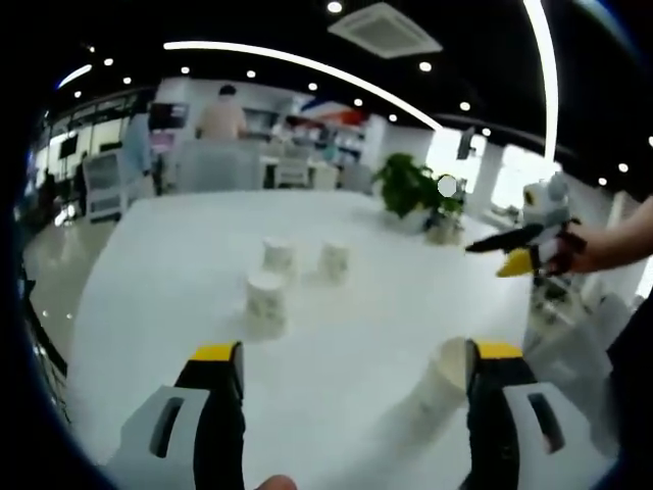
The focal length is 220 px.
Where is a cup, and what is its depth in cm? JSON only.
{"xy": [334, 259], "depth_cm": 39.4}
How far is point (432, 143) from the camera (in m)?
5.092
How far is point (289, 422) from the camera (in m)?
0.171
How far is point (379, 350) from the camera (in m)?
0.294
